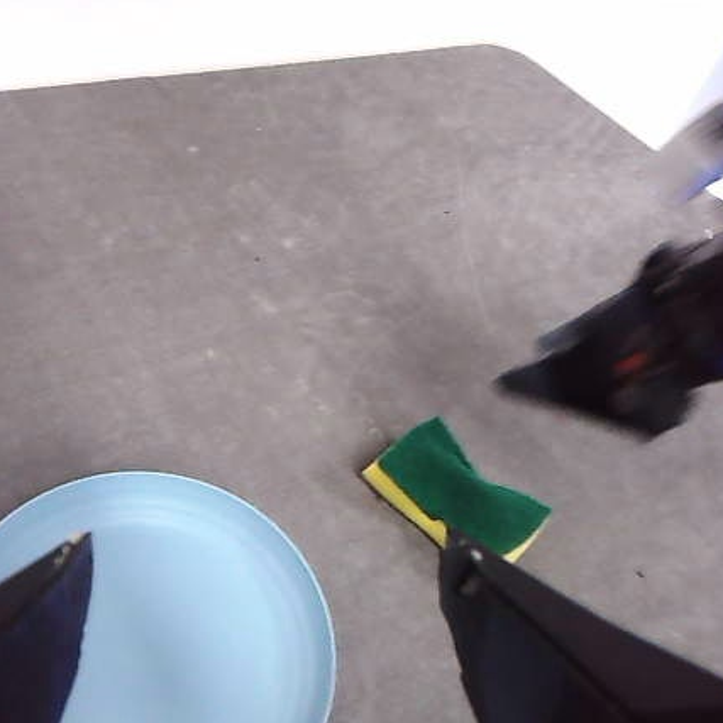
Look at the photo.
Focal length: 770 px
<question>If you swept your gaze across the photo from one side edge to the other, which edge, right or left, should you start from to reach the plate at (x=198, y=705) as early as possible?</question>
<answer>Left.</answer>
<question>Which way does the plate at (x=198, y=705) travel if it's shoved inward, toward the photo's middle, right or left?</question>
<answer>Right.</answer>
